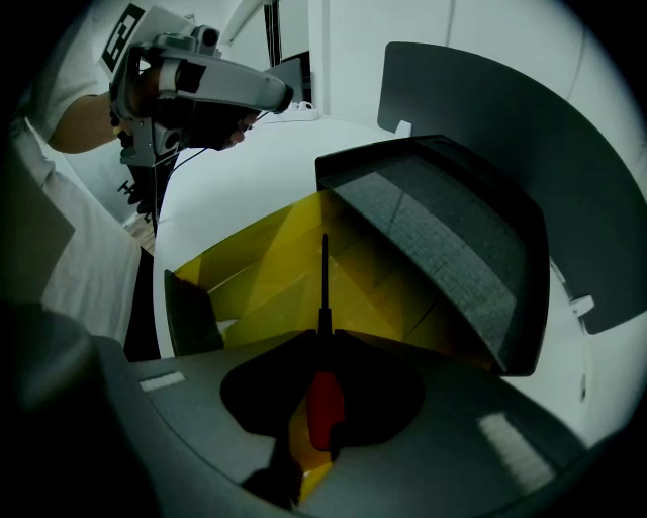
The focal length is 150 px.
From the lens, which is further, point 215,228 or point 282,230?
point 215,228

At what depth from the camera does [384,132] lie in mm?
347

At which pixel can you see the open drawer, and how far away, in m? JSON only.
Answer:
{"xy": [258, 272], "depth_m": 0.144}

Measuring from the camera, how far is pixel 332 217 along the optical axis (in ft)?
0.559

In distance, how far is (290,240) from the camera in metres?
0.159

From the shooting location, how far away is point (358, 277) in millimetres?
139

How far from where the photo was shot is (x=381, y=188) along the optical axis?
0.120m

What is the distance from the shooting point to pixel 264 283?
13.8 centimetres

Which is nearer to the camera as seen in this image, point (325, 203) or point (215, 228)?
point (325, 203)

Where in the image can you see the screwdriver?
(324, 399)

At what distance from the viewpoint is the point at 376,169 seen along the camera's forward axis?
0.137 m

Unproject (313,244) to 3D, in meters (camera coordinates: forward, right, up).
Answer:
(0.158, -0.012, 0.012)

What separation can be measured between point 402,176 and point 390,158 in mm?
39

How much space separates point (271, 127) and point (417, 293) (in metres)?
0.623

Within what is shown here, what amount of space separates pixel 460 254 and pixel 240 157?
430mm

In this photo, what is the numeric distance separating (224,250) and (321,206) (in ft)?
0.326

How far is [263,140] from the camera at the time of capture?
35.0 centimetres

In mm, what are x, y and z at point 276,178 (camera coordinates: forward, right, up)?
(233, -81, 129)

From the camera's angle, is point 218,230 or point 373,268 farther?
point 218,230
